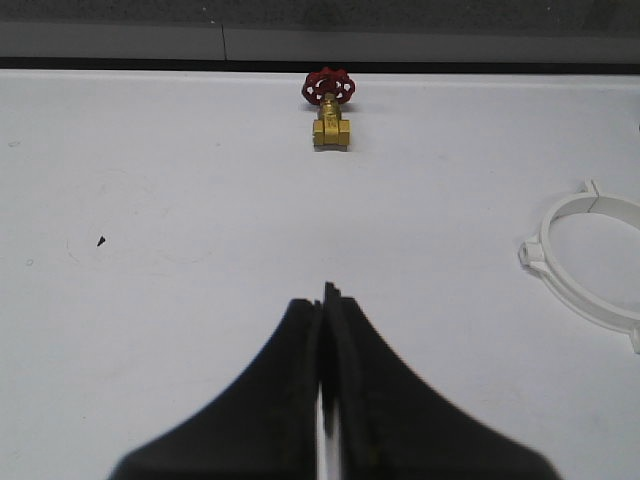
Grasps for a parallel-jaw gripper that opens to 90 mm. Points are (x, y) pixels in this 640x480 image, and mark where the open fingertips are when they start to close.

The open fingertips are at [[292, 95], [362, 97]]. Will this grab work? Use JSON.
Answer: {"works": true}

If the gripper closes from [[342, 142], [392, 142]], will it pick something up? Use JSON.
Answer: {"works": false, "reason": "finger_hits_object"}

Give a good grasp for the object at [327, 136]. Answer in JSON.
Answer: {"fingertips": [[295, 90], [355, 105]]}

